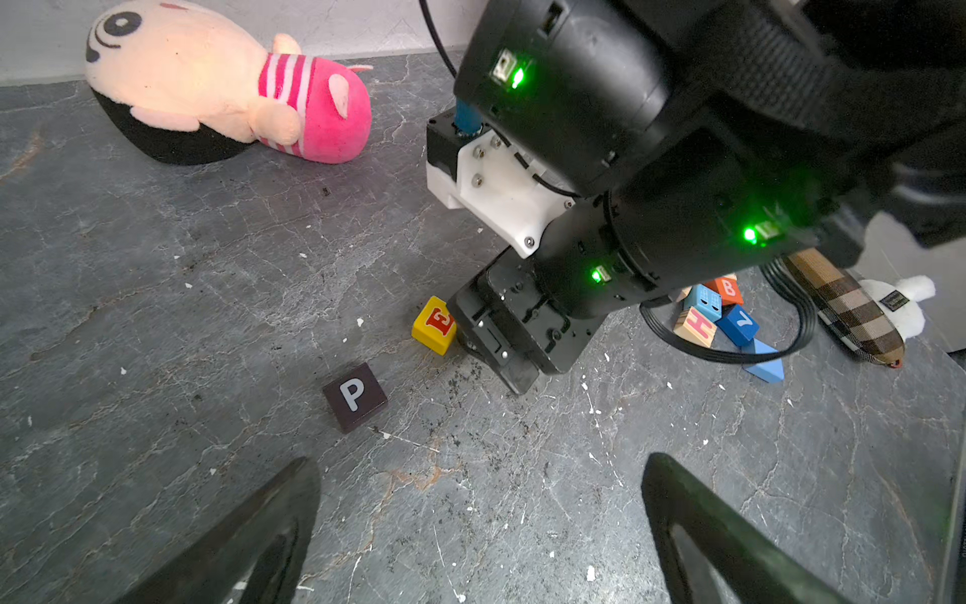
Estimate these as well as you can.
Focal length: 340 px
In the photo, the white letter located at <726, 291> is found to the right of the gripper.
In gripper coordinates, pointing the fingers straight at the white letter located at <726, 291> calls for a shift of 10 inches to the right and 3 inches down.
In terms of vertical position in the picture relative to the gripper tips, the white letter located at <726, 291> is further up.
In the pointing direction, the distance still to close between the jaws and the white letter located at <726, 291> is 10 inches.
